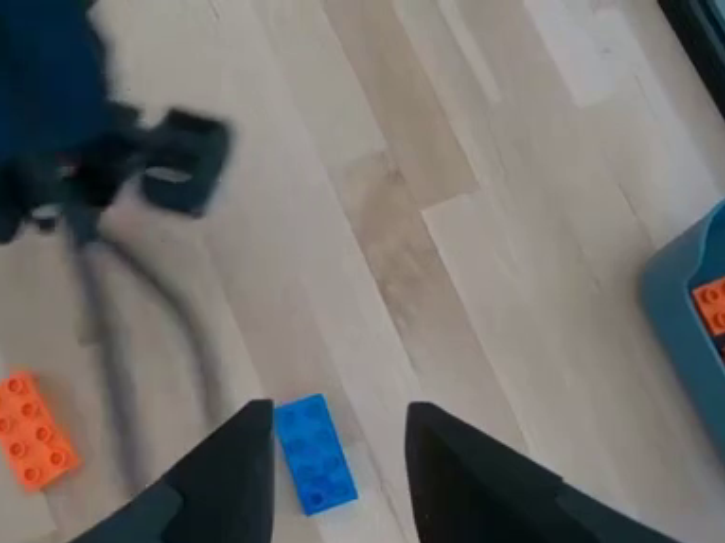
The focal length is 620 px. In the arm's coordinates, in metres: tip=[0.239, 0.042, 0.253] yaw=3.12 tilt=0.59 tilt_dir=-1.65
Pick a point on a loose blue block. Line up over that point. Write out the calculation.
Loose blue block: at (313, 455)
Spot straight below the gripper: (275, 475)
Error right in the picture ≈ 0.022 m
Error up in the picture ≈ 0.010 m
Picture right, in the arm's axes = (cos(yaw), sin(yaw)) = (cos(3.12), sin(3.12)) = (-1.000, 0.022)
Picture up, in the arm's axes = (-sin(yaw), cos(yaw)) = (-0.022, -1.000)
Move = error right × picture right + error up × picture up = 0.022 × (-1.000, 0.022) + 0.010 × (-0.022, -1.000) = (-0.022, -0.010) m
Goal = tip + move = (0.239, 0.042) + (-0.022, -0.010) = (0.217, 0.032) m
Length of the move = √((-0.022)² + (-0.010)²) = 0.024 m
Lined up to begin with (within 0.02 m)? 0.024 ≥ 0.02, so no
